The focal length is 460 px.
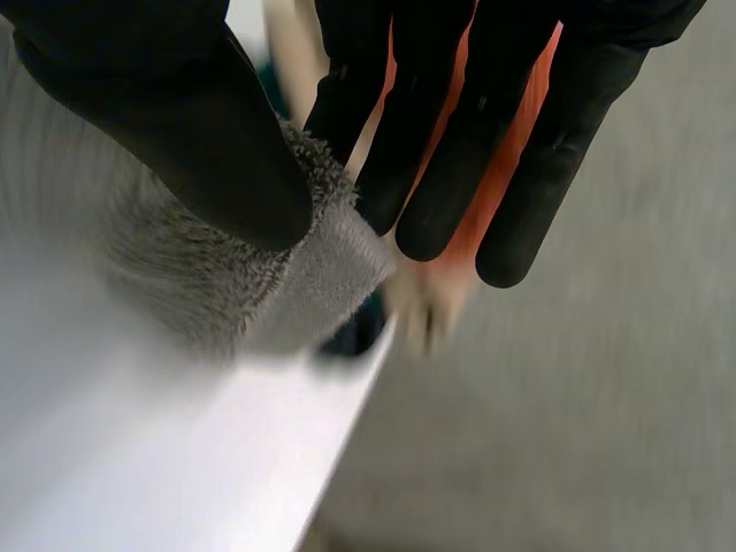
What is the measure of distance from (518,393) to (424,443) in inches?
9.52

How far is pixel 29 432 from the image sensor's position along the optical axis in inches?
6.90

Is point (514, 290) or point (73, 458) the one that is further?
point (514, 290)

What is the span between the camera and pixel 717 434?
71.3 centimetres

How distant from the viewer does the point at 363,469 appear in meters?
1.048

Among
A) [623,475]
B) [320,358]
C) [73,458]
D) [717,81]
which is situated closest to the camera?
[73,458]

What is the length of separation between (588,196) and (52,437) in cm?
64.2

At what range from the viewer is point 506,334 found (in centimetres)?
76.0

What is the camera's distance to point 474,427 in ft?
2.862

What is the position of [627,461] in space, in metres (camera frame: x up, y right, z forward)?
(-0.334, 0.464, 0.790)

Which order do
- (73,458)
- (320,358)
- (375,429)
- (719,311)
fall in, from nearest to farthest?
1. (73,458)
2. (320,358)
3. (719,311)
4. (375,429)

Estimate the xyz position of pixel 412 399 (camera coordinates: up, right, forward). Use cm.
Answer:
(-25.3, 9.6, 89.9)

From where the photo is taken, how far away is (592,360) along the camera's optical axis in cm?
72.9

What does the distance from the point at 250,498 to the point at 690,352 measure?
69.0 cm

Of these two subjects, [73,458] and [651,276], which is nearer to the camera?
[73,458]

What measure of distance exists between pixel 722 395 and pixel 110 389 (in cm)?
82.5

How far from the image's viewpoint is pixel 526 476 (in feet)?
2.902

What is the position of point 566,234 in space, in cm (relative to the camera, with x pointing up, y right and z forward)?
(5.5, 29.3, 65.5)

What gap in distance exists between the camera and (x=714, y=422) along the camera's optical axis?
2.314 ft

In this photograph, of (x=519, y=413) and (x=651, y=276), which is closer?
(x=651, y=276)

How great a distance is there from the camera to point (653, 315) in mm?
664

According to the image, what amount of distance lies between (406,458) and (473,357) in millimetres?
324

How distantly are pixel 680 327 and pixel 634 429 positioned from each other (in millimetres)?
210
